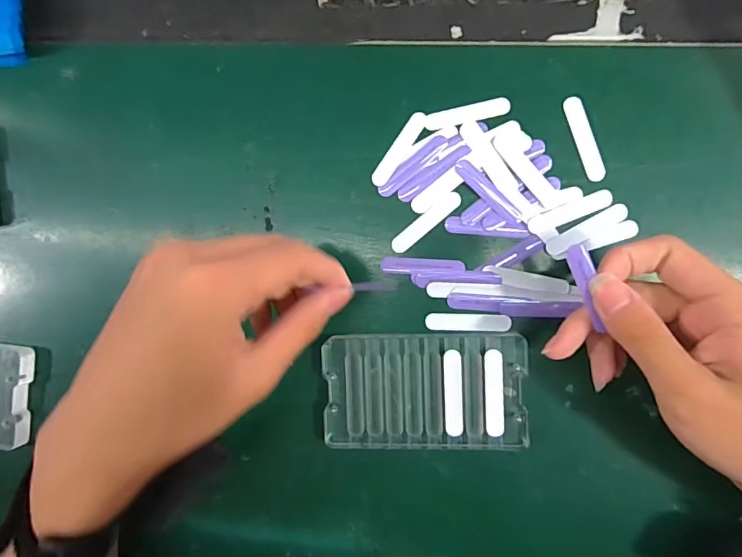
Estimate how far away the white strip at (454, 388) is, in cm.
27.6
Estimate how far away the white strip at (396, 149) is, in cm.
28.5
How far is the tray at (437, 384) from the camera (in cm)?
28.4
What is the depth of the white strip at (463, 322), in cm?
28.6
